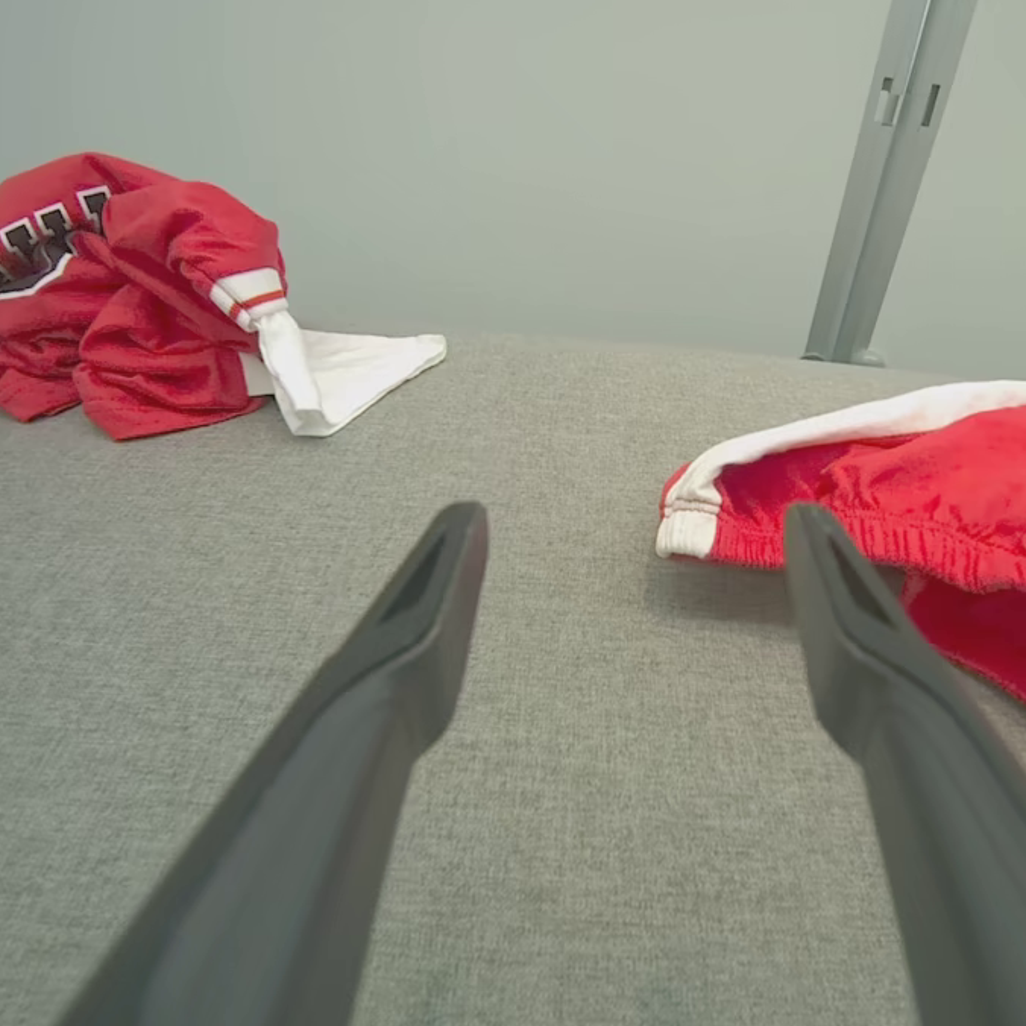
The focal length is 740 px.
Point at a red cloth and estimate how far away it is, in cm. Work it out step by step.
Position in the image: (62, 317)
Edges: (35, 416), (47, 165)
Size in pixels = sqrt((47 - 35)**2 + (416 - 165)**2) = 251 px
Physical size ~ 10.8 cm
Depth = focal length * physical size / size in pixels = 740 * 10.8 / 251 = 31.8 cm
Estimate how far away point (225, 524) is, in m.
0.264
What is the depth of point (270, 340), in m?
0.297
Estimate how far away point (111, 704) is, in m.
0.202
